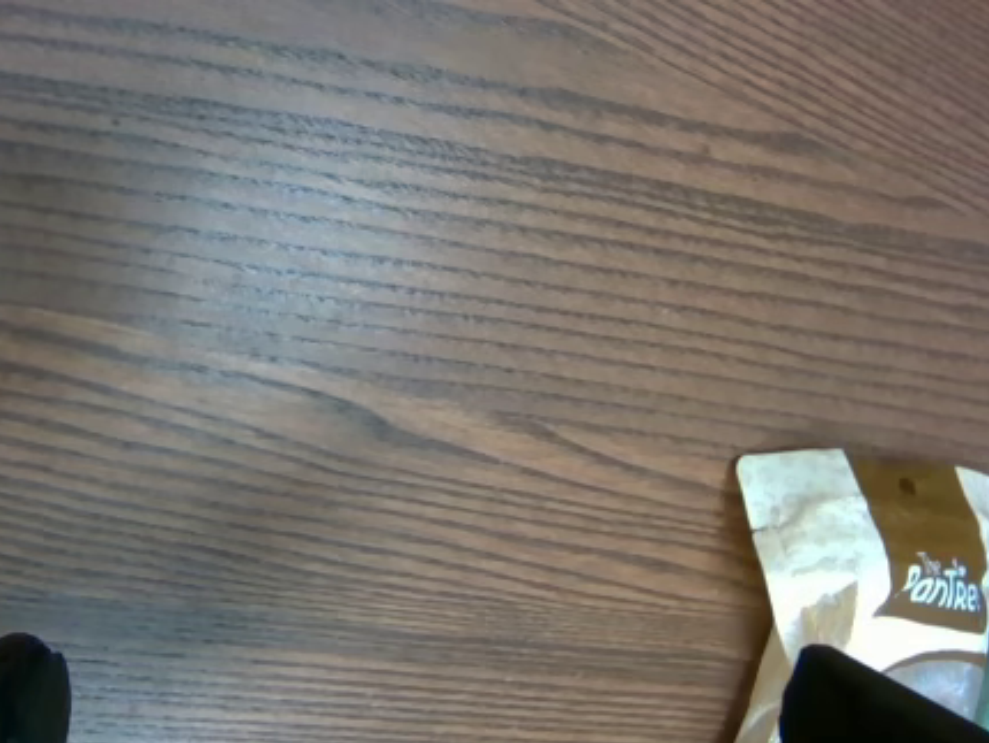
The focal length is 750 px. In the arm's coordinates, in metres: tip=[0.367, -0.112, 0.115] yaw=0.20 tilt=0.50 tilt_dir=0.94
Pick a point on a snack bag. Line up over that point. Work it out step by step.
Snack bag: at (879, 532)
Where the gripper would land: (245, 481)
Offset right in the image ≈ 0.212 m
Offset up in the image ≈ -0.027 m
Image right, in the arm's axes = (cos(yaw), sin(yaw)) = (cos(0.20), sin(0.20)) = (0.980, 0.199)
Image up, in the arm's axes = (-sin(yaw), cos(yaw)) = (-0.199, 0.980)
Move = offset right × image right + offset up × image up = 0.212 × (0.980, 0.199) + (-0.027) × (-0.199, 0.980) = (0.213, 0.016) m
Target = tip + move = (0.367, -0.112) + (0.213, 0.016) = (0.580, -0.096) m
Distance to move = √(0.213² + 0.016²) = 0.214 m
Lined up to begin with (within 0.02 m)? 0.214 ≥ 0.02, so no
